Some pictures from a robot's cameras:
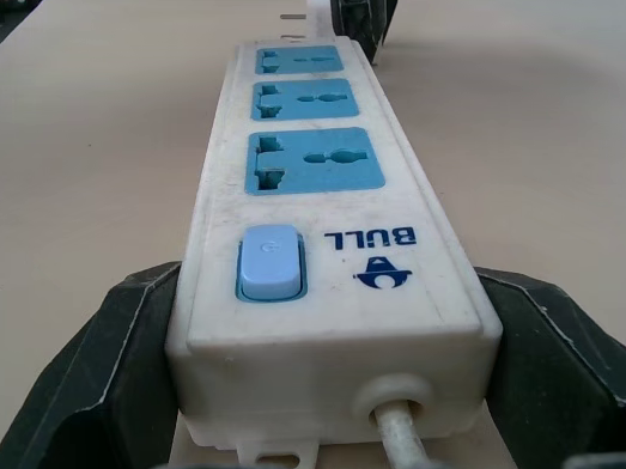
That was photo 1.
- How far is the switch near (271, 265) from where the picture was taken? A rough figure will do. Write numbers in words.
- Eight centimetres.
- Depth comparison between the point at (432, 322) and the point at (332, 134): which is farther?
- The point at (332, 134).
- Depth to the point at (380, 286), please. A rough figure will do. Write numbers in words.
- Eight centimetres.
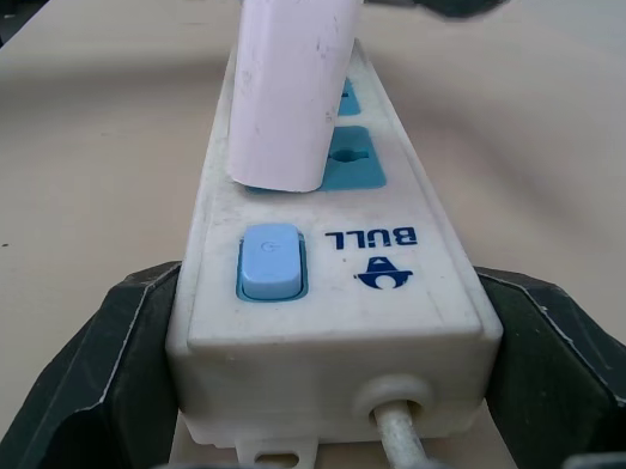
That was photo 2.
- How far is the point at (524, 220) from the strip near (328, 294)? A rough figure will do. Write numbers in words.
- Eleven centimetres.
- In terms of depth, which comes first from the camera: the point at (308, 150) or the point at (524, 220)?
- The point at (308, 150).
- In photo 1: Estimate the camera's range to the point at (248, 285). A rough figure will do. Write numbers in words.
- Eight centimetres.
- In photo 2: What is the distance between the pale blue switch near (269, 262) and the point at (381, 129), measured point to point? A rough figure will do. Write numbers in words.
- Seven centimetres.
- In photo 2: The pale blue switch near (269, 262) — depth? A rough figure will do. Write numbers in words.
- Nine centimetres.
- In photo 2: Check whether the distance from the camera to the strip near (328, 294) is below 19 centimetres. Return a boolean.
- True
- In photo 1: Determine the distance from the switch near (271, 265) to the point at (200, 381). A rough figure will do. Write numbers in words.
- Two centimetres.
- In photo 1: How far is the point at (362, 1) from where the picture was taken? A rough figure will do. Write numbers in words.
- Twenty-three centimetres.
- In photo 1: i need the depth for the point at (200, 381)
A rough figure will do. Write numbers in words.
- Eight centimetres.
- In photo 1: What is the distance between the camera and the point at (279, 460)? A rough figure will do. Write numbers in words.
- Nine centimetres.
